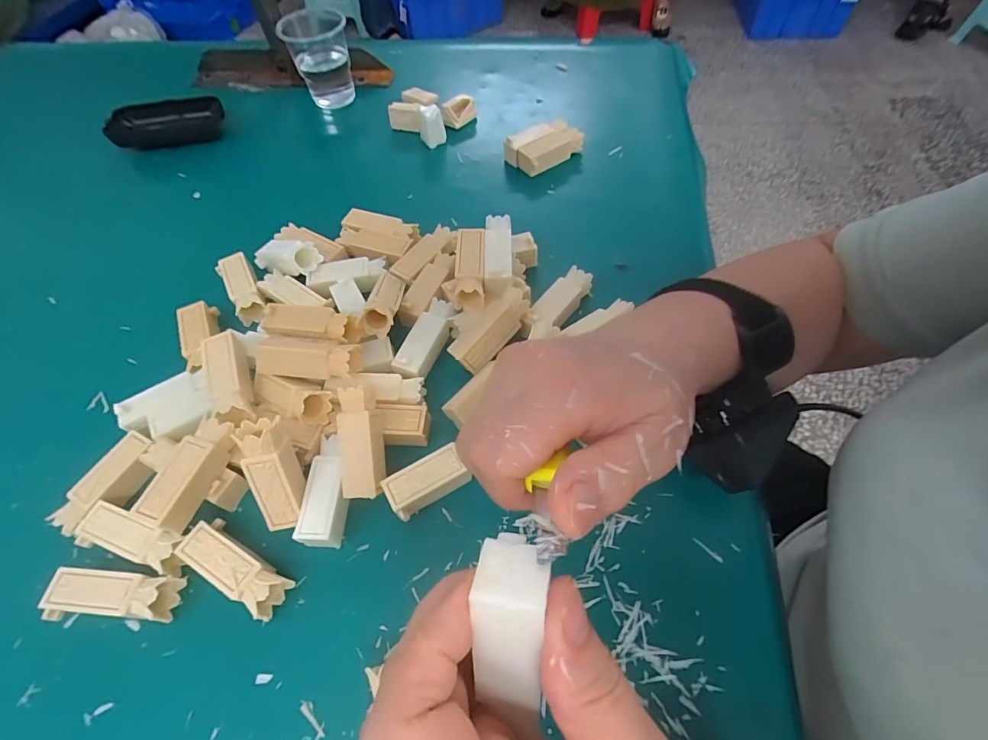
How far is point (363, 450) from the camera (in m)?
0.251
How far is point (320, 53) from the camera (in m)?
0.456
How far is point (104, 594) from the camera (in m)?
0.229
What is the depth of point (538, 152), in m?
0.415
